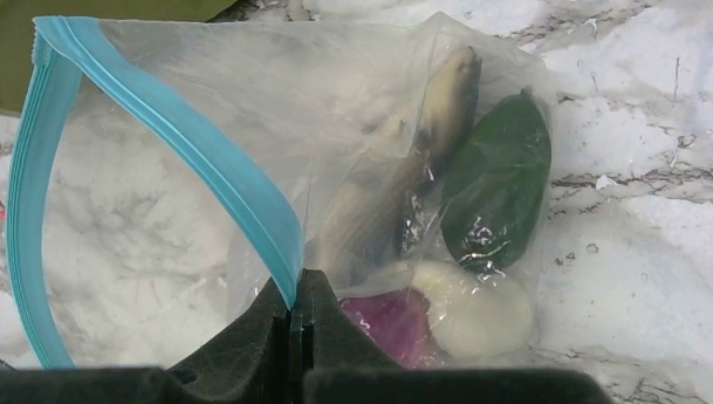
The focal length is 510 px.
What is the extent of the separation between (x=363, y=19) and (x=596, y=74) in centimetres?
15.6

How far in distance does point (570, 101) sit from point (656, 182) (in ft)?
0.21

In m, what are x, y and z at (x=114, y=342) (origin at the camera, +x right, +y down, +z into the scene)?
(-0.223, 0.129, 0.446)

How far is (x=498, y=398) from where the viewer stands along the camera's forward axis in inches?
1.30

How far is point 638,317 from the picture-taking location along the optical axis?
0.28 metres

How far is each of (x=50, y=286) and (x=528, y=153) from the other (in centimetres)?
46.9

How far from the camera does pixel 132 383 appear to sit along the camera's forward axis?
0.105ft

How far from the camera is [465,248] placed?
275 millimetres

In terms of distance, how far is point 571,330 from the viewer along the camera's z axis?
0.956 ft

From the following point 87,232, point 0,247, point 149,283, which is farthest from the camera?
point 0,247

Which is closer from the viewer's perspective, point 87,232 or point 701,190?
point 701,190

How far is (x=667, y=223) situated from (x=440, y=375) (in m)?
0.29

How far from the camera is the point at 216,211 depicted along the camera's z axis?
0.40m

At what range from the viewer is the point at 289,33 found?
374 mm

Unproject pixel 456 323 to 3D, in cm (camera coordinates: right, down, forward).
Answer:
(5.2, 6.5, 27.3)

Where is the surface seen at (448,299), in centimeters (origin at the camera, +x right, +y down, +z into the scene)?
(4.9, 5.2, 27.5)

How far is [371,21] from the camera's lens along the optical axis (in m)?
0.36

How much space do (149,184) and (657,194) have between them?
37.9 centimetres

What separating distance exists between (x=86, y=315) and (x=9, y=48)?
25.3 cm

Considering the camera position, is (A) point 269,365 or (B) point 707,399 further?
(B) point 707,399

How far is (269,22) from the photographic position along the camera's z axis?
391mm

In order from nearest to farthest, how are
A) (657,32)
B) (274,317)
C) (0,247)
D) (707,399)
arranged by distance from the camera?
(274,317), (707,399), (657,32), (0,247)
